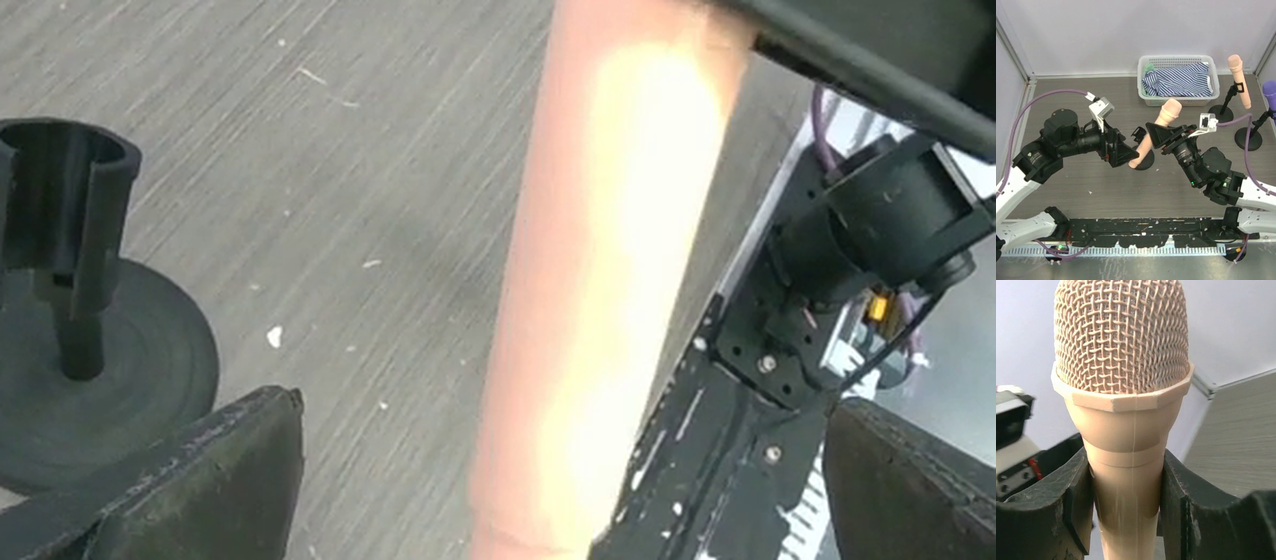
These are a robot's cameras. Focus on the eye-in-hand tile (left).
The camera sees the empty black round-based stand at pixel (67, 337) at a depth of 35 centimetres.
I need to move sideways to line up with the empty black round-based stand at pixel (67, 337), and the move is 19 centimetres left.
